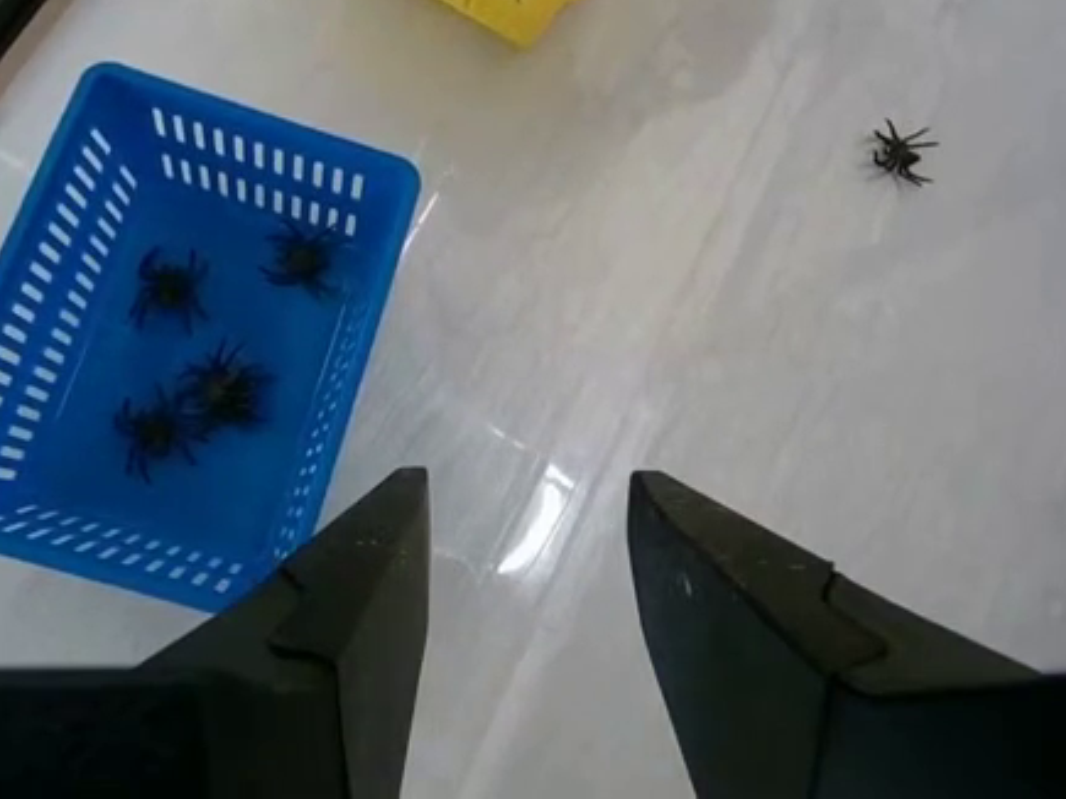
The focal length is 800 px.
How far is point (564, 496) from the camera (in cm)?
30.7
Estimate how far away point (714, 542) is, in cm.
8.2
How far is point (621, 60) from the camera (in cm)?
35.2
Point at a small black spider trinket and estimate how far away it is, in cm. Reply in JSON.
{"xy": [302, 251], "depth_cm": 30.5}
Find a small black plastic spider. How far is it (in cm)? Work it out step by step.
Location: (167, 283)
Edge pixels: (142, 287), (200, 290)
Apparent span = √((200 - 142)² + (290 - 287)²) = 58 px
Actual span ≈ 2.1 cm
Distance from the camera = focal length · actual span / apparent span = 800 · 2.1 / 58 = 29.0 cm
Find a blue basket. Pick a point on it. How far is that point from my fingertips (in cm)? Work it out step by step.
Where the fingertips would meet: at (533, 504), depth ≈ 11.0 cm
Blue basket: at (177, 172), depth ≈ 29.2 cm
Ahead = object depth - fingertip depth = 29.2 - 11.0 = 18.2 cm
Right of the fingertips ≈ -11.4 cm
Down from the fingertips ≈ -9.0 cm
Total distance = √(ahead² + right² + down²) = √(18.2² + (-11.4)² + (-9.0)²) = 23.3 cm
